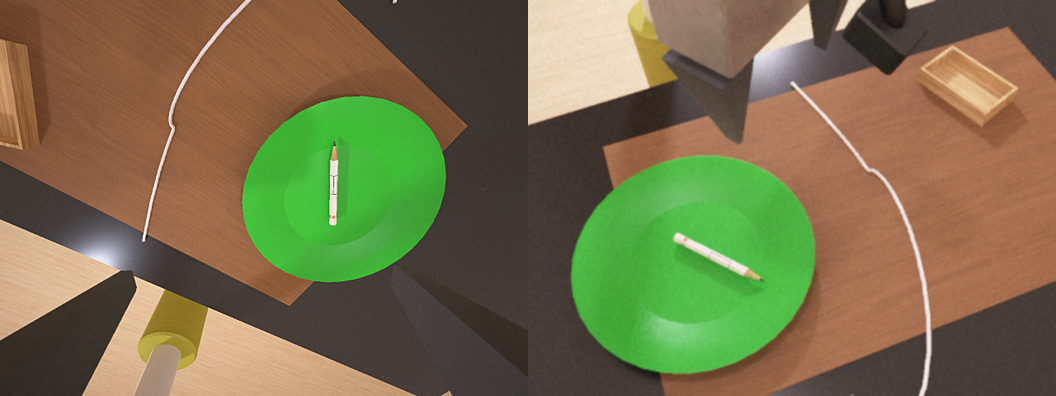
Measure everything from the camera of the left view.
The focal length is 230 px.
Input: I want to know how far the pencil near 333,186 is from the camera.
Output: ~25.2cm
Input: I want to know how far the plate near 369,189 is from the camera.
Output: ~26.5cm
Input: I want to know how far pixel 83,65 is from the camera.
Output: ~21.5cm
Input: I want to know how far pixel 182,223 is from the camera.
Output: ~28.4cm
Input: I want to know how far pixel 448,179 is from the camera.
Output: ~26.7cm
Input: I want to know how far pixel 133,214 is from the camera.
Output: ~27.8cm
